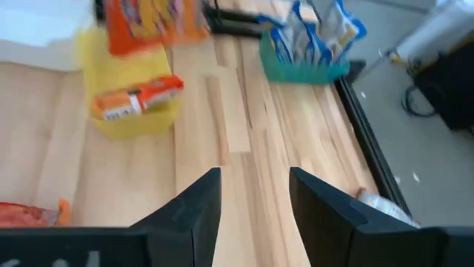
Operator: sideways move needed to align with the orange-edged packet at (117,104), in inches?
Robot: 6.0 inches to the left, more or less.
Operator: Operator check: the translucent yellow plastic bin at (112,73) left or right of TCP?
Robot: Easy: left.
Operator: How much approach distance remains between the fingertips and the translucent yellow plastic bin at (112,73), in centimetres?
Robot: 35.5 centimetres forward.
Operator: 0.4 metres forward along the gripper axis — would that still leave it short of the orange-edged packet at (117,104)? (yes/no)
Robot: no
